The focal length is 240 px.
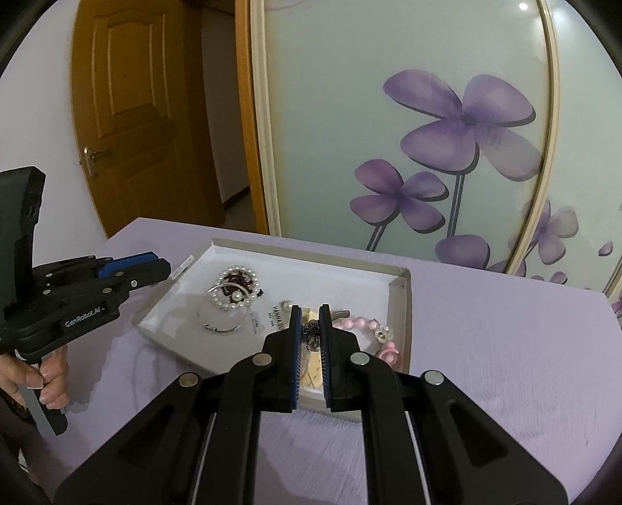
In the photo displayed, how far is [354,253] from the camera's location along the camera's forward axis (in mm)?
356

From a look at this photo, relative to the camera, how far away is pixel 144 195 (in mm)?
1169

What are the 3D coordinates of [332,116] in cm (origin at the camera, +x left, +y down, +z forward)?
(-5.9, -35.1, 54.8)

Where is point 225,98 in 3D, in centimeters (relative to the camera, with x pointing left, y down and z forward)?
(75.8, -138.5, 173.4)

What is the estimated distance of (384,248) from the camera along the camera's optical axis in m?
0.730

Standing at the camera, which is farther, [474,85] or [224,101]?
[224,101]

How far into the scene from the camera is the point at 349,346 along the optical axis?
0.090 metres

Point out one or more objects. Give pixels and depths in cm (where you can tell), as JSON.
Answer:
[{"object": "shallow white box tray", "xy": [350, 280], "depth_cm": 30.6}, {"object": "wooden door", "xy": [136, 117], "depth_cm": 94.8}, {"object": "silver bangle", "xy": [222, 324]}, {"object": "pink bead bracelet", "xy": [362, 324]}, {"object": "pearl bracelet", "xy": [237, 286]}]

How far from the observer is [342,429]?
0.521 feet

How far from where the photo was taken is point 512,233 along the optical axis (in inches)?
21.01

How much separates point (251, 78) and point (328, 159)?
1.073ft

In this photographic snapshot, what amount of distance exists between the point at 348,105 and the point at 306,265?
0.445 m

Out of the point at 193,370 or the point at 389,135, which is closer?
the point at 193,370

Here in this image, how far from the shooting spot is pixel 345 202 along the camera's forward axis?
0.685 m

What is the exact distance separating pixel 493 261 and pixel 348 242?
49.6 cm

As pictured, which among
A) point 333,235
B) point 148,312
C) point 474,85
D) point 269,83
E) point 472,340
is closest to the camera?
point 472,340

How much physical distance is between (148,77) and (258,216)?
1241 mm

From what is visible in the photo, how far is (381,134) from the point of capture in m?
0.537
